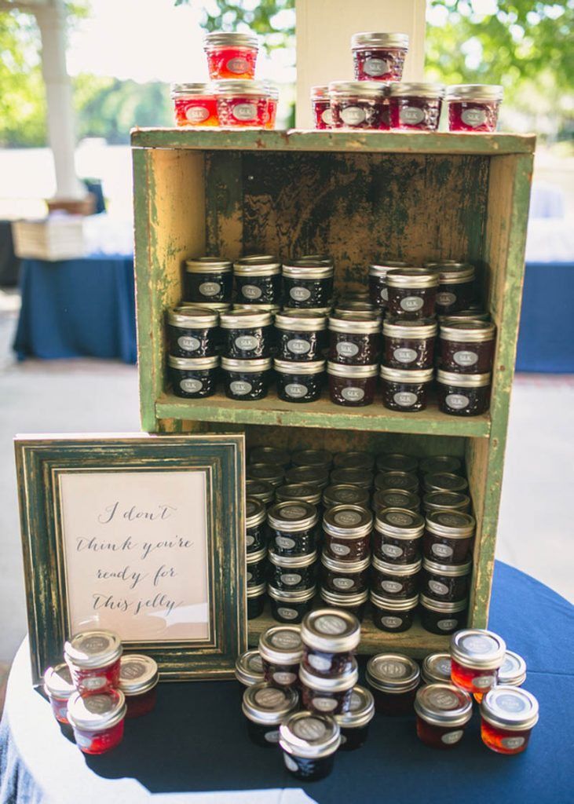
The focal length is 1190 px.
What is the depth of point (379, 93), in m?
1.46
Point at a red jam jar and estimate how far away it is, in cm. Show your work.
Pixel: (97, 721)
Endpoints: (92, 754), (102, 692)
Size in pixels = √((102 − 92)² + (754 − 692)²) = 63 px
Real size ≈ 7.3 cm
Distance from the camera = focal length × real size / size in pixels = 1190 × 7.3 / 63 = 137.9 cm
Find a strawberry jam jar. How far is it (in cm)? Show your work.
Pixel: (508, 718)
Endpoints: (503, 754), (512, 687)
Size in pixels = √((512 − 503)² + (754 − 687)²) = 68 px
Real size ≈ 8.1 cm
Distance from the camera = focal length × real size / size in pixels = 1190 × 8.1 / 68 = 141.8 cm
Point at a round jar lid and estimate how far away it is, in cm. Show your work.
Pixel: (331, 632)
Endpoints: (302, 623), (357, 641)
Size in pixels = √((357 − 302)² + (641 − 623)²) = 58 px
Real size ≈ 6.8 cm
Distance from the camera = focal length × real size / size in pixels = 1190 × 6.8 / 58 = 139.5 cm
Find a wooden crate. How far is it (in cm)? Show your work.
Pixel: (352, 229)
Endpoints: (228, 133), (485, 623)
Size in pixels = √((485 − 228)² + (623 − 133)²) = 553 px
Real size ≈ 78.2 cm
Distance from the camera = focal length × real size / size in pixels = 1190 × 78.2 / 553 = 168.3 cm
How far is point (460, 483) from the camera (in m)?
1.73
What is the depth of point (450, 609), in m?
1.62
